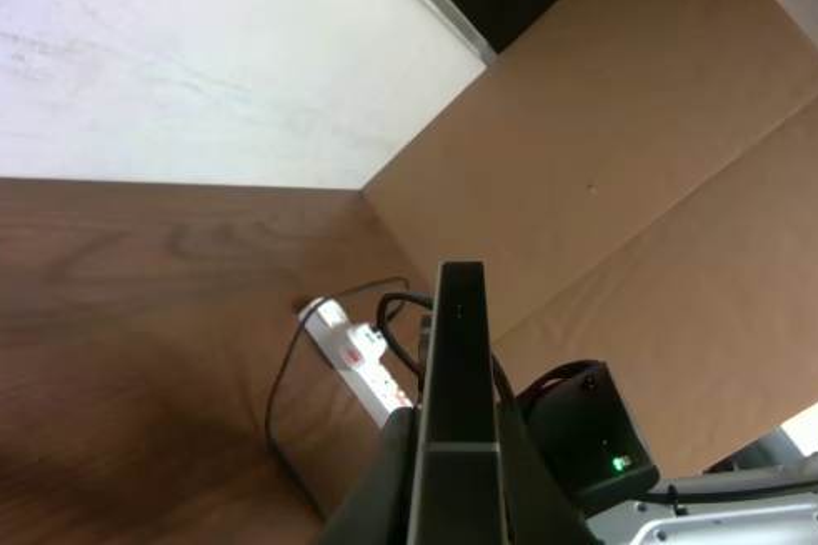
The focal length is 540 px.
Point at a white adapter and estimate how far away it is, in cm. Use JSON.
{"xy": [352, 344], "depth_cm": 64.0}
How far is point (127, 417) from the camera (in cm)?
41.8
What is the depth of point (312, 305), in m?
0.669
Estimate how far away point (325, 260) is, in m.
0.827
